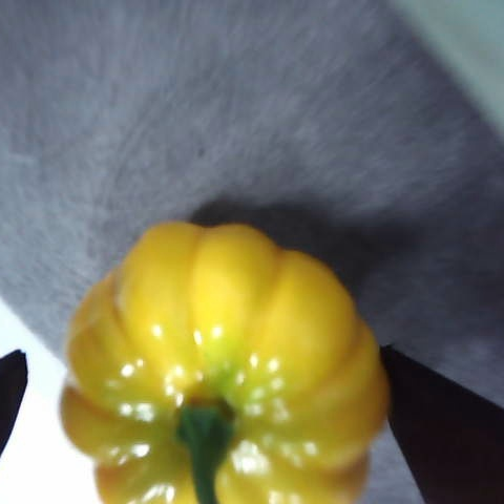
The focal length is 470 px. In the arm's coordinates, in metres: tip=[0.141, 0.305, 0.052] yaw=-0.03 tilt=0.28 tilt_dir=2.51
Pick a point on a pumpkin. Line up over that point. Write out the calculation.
Pumpkin: at (225, 358)
Going straight down, the gripper lands at: (205, 364)
Error right in the image ≈ 0.010 m
Error up in the image ≈ 0.013 m
Image right, in the arm's axes = (cos(yaw), sin(yaw)) = (cos(-0.03), sin(-0.03)) = (1.000, -0.030)
Image up, in the arm's axes = (-sin(yaw), cos(yaw)) = (0.030, 1.000)
Move = error right * image right + error up * image up = 0.010 * (1.000, -0.030) + 0.013 * (0.030, 1.000) = (0.010, 0.013) m
Goal = tip + move = (0.141, 0.305) + (0.010, 0.013) = (0.151, 0.318) m
Distance to move = sqrt(0.010^2 + 0.013^2) = 0.016 m
Lined up before the move (within 0.02 m)? 0.016 < 0.02, so yes
